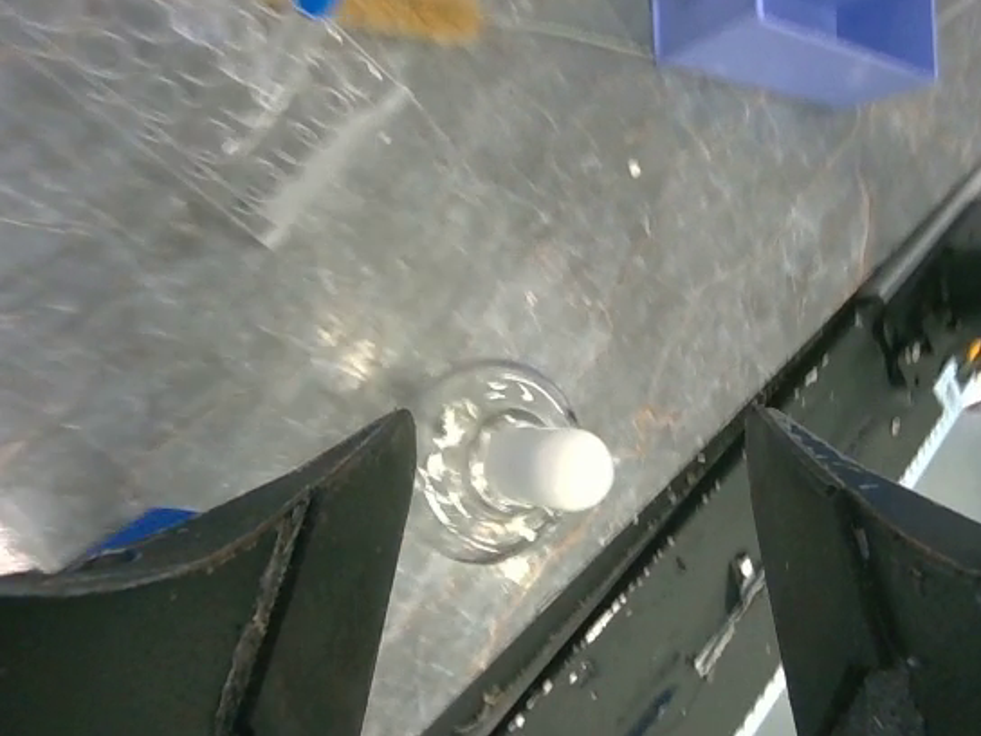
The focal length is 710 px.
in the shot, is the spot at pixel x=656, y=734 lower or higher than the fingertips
lower
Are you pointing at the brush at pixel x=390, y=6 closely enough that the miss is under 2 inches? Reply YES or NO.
NO
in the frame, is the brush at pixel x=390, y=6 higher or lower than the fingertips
higher
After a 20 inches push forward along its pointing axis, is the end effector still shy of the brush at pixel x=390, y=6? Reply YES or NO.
NO
